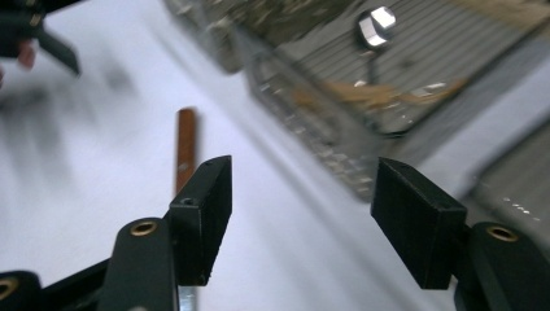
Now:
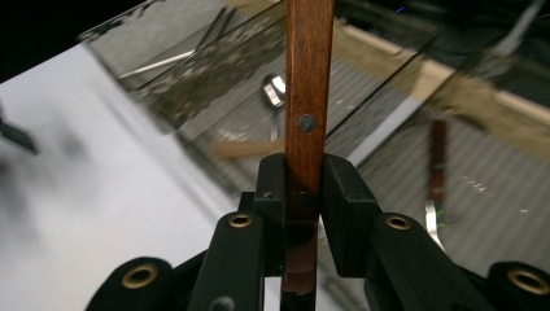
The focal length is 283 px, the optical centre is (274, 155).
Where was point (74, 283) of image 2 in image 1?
[105, 235]
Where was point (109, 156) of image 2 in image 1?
[159, 93]
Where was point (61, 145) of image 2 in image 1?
[106, 78]
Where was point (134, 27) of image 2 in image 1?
out of view
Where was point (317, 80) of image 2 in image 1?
moved
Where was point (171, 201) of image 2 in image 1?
[234, 150]
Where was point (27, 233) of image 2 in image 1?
[57, 170]
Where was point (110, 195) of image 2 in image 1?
[158, 136]
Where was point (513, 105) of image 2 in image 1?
out of view
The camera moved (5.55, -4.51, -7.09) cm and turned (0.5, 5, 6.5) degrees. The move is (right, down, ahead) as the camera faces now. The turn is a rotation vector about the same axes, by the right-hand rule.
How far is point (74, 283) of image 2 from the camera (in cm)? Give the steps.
Same point in image 1: (105, 235)
Lens distortion: small
With the camera's turn undone = (105, 235) rotated by (-0.5, -5, -6.5) degrees = (80, 264)
Parallax in y = 264 - 283 = -19 px
Pixels from centre = 264 - 155 = 109 px
Depth = (focal length × move down - pixels from centre × move ahead) / parallax = (283 × (-4.51) - 109 × (-7.09)) / (-19) = (-1276.33 - (-772.81)) / (-19) = -503.52 / (-19) = 26.5 cm
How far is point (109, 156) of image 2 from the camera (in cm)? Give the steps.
Same point in image 1: (159, 93)
Lens distortion: small
With the camera's turn undone = (159, 93) rotated by (-0.5, -5, -6.5) degrees = (123, 108)
Parallax in y = 108 - 156 = -48 px
Pixels from centre = 108 - 155 = -47 px
Depth = (focal length × move down - pixels from centre × move ahead) / parallax = (283 × (-4.51) - (-47) × (-7.09)) / (-48) = (-1276.33 - 333.23) / (-48) = -1609.56 / (-48) = 33.5 cm
